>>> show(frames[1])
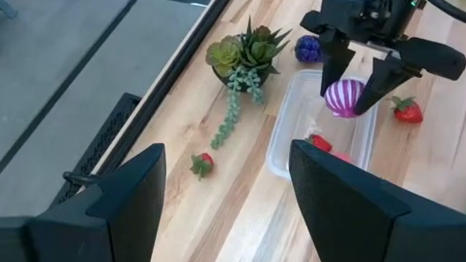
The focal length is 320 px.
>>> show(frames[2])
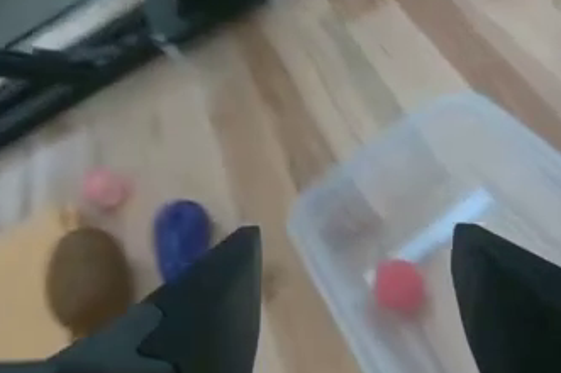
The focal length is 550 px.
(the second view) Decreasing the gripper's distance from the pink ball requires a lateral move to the left.
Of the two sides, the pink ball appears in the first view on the right.
